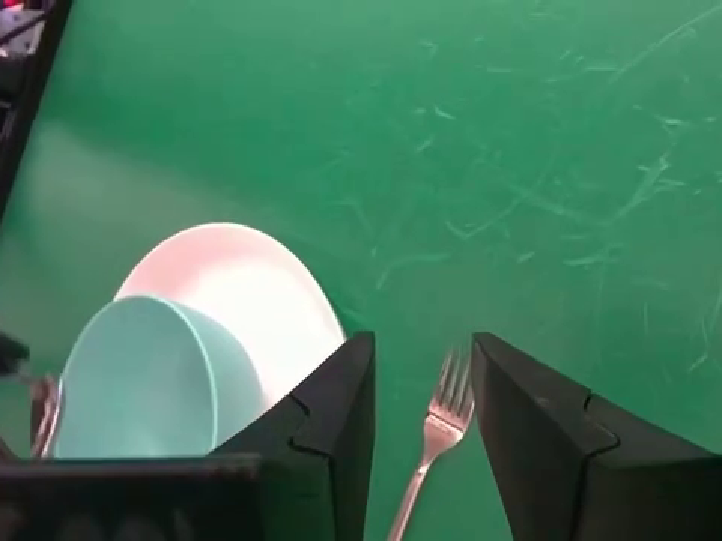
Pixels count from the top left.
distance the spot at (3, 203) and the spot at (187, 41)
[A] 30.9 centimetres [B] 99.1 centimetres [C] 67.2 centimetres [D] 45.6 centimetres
[A] 30.9 centimetres
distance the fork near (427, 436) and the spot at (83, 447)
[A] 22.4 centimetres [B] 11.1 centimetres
[A] 22.4 centimetres
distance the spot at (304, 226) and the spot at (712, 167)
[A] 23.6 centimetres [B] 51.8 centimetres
[A] 23.6 centimetres
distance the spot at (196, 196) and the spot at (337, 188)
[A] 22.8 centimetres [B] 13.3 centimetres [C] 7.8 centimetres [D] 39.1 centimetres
[B] 13.3 centimetres
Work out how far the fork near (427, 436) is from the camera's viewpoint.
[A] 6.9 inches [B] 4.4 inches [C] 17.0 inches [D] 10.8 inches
[D] 10.8 inches
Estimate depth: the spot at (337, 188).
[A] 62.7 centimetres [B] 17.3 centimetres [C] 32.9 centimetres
[C] 32.9 centimetres
